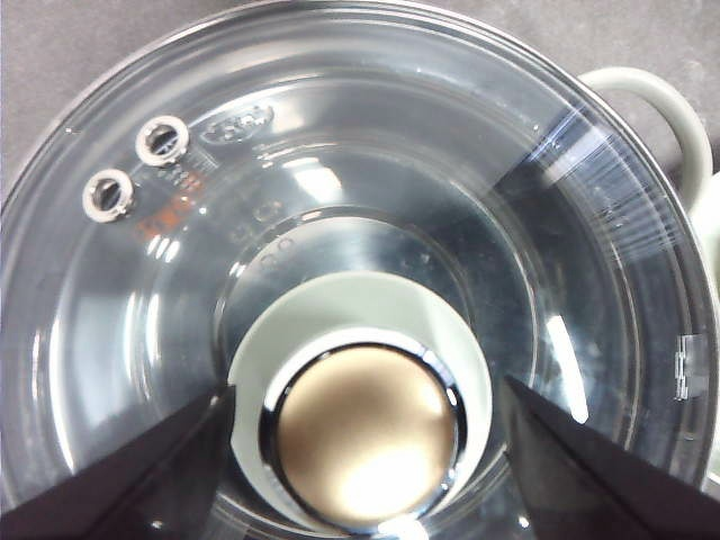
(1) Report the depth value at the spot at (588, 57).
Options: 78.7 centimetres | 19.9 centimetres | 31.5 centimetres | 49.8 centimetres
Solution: 31.5 centimetres
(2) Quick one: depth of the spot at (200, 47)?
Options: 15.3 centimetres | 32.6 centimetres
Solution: 15.3 centimetres
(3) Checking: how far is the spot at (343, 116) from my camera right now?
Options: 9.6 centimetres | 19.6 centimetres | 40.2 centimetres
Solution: 19.6 centimetres
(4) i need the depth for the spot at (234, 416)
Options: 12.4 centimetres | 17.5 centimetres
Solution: 12.4 centimetres
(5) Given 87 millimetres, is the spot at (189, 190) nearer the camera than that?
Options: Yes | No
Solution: No
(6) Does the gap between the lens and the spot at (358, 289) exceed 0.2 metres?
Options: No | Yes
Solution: No
